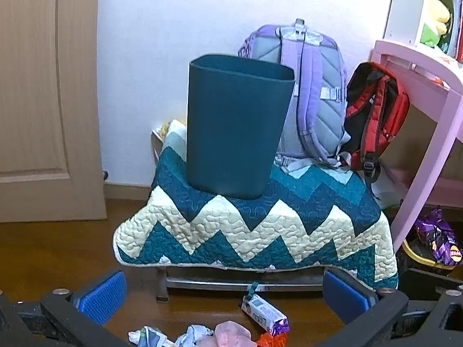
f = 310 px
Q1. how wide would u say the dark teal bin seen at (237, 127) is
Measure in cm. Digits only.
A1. 20.1

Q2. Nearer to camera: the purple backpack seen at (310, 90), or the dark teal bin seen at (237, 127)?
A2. dark teal bin

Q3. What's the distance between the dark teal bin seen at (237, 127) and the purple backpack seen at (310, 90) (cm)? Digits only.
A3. 36.2

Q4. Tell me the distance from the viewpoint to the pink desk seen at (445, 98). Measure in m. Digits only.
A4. 0.596

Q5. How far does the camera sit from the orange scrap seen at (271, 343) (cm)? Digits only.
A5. 74.3

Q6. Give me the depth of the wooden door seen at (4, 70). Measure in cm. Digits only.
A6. 70.9

